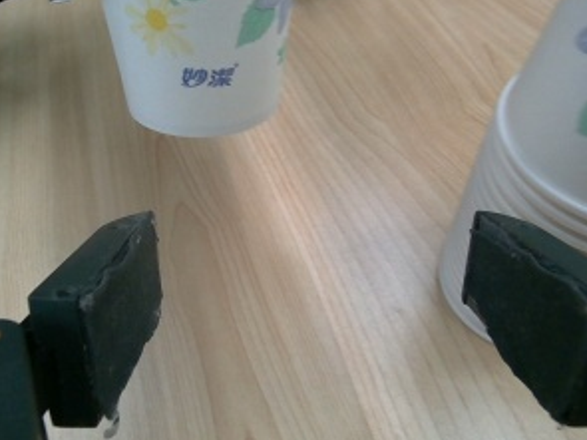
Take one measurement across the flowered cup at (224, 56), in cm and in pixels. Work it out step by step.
True size ≈ 5.3 cm
Edge pixels: (116, 56), (283, 56)
Size in pixels = 283 − 116 = 167 px
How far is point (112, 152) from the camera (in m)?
0.276
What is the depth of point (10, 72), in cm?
34.1
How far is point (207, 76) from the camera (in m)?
0.128
